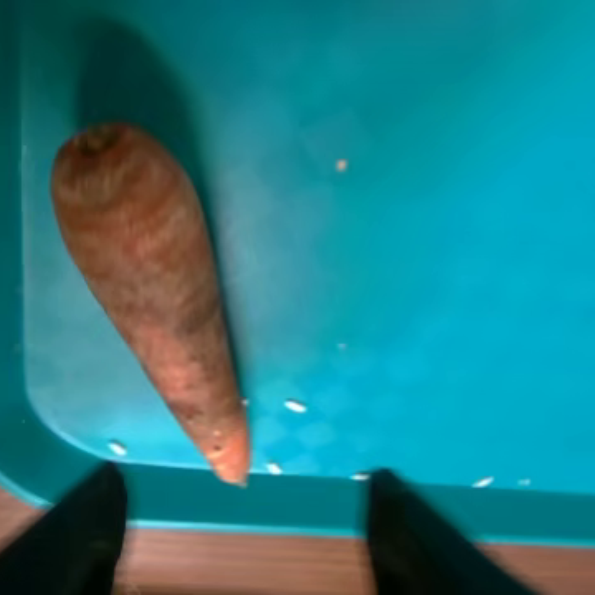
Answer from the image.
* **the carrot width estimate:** 2.4 centimeters
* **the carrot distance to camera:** 9.1 centimeters
